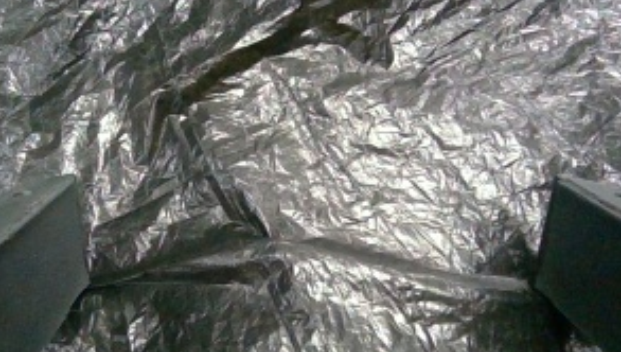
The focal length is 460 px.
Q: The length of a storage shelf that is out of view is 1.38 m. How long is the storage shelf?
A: The storage shelf is 1.38 m long.
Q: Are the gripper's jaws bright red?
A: No, they are dark grey.
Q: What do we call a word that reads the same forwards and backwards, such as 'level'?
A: A word that reads the same in both directions is called a palindrome.
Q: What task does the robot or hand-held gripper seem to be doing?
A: Apparently gripping or handling crinkled, shiny material.
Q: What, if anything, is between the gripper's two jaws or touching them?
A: A crumpled, shiny silver sheet that looks like foil lies between the jaws and seems to touch them.
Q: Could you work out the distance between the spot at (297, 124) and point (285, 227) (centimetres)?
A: 2.8 centimeters.
